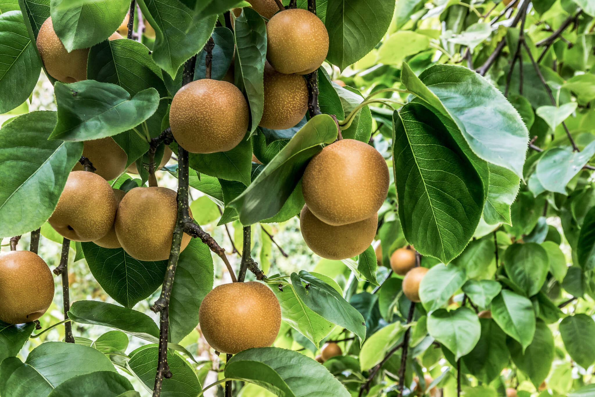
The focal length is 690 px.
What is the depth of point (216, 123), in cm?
54.4
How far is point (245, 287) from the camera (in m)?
0.576
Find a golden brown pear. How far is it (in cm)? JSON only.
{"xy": [345, 183], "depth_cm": 53.0}
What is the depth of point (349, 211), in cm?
53.3
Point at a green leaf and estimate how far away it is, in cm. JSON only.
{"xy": [434, 185], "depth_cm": 57.7}
